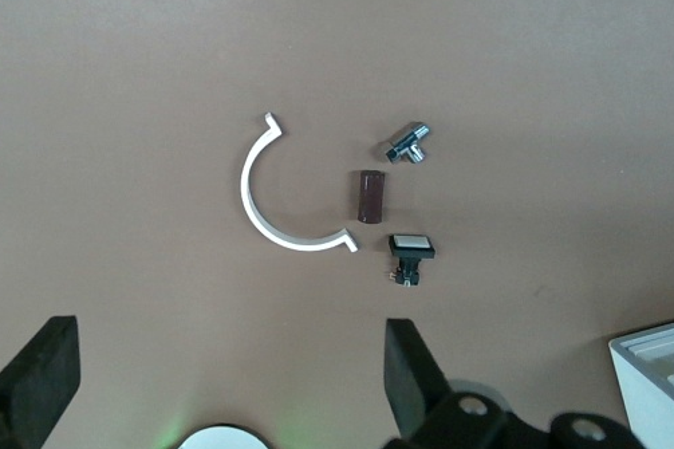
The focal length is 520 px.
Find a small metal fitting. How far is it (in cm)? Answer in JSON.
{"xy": [408, 140], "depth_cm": 60.9}
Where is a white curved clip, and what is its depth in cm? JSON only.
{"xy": [338, 239], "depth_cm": 63.7}
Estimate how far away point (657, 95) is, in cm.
60.2
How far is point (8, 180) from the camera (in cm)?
67.0
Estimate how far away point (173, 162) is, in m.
0.653
